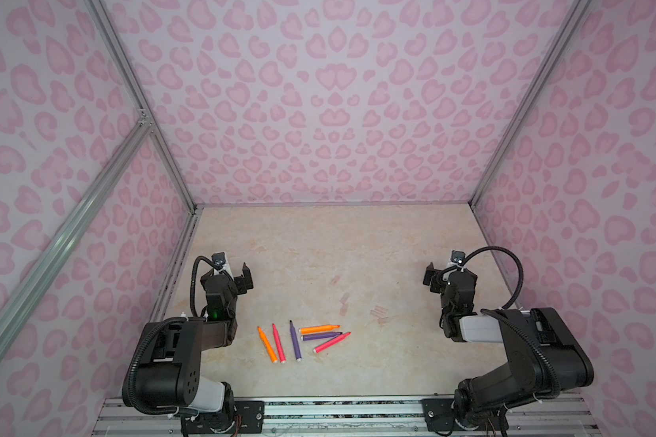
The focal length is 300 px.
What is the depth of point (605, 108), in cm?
70.7
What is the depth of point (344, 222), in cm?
118.0
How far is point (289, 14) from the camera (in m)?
0.772
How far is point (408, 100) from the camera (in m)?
0.942
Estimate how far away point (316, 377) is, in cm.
81.7
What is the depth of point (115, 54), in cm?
79.5
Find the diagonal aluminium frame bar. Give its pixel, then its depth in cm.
(32, 288), 54.8 cm
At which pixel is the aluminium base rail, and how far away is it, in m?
(387, 417), 0.762 m
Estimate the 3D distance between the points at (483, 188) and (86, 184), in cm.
133.0
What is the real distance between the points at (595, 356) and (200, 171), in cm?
132.8
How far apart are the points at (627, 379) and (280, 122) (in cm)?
113.2
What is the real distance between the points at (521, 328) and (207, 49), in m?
0.987
